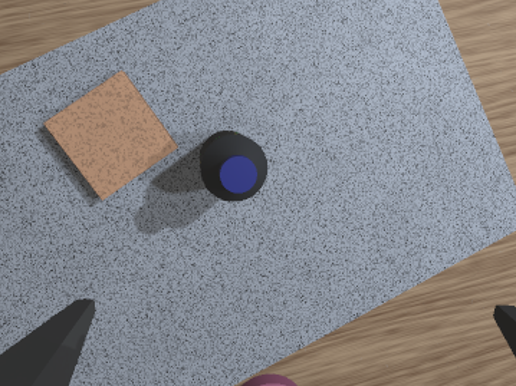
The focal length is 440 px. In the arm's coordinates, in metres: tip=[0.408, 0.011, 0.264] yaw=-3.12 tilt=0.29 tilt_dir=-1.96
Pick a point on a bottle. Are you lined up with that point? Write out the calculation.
Bottle: pixel (232, 165)
Going straight down, the gripper lands at: (224, 168)
Error right in the image ≈ 0.006 m
Error up in the image ≈ 0.002 m
Image right, in the arm's axes = (cos(yaw), sin(yaw)) = (cos(-3.12), sin(-3.12)) = (-1.000, -0.022)
Image up, in the arm's axes = (-sin(yaw), cos(yaw)) = (0.022, -1.000)
Move = error right · image right + error up · image up = 0.006 · (-1.000, -0.022) + 0.002 · (0.022, -1.000) = (-0.006, -0.002) m
Goal = tip + move = (0.408, 0.011) + (-0.006, -0.002) = (0.402, 0.009) m
Distance to move = √((-0.006)² + (-0.002)²) = 0.006 m
Lined up (within 0.02 m)? 0.006 < 0.02, so yes
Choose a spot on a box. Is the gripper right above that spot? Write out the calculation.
Box: pixel (111, 135)
Going straight down, the gripper lands at: (224, 168)
Error right in the image ≈ -0.107 m
Error up in the image ≈ 0.018 m
Image right, in the arm's axes = (cos(yaw), sin(yaw)) = (cos(-3.12), sin(-3.12)) = (-1.000, -0.022)
Image up, in the arm's axes = (-sin(yaw), cos(yaw)) = (0.022, -1.000)
Move = error right · image right + error up · image up = -0.107 · (-1.000, -0.022) + 0.018 · (0.022, -1.000) = (0.107, -0.016) m
Goal = tip + move = (0.408, 0.011) + (0.107, -0.016) = (0.515, -0.005) m
Distance to move = √(0.107² + (-0.016)²) = 0.108 m
Lined up (within 0.02 m)? 0.108 ≥ 0.02, so no
